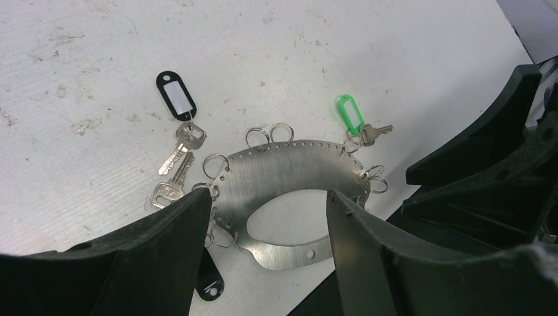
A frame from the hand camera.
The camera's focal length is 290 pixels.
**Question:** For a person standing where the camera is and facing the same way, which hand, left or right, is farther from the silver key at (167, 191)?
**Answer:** right

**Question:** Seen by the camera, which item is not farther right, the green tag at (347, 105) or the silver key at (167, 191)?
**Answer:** the silver key

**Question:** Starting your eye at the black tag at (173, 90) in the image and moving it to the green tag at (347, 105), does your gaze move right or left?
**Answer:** right

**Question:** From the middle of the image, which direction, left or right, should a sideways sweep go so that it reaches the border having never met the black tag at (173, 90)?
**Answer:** right

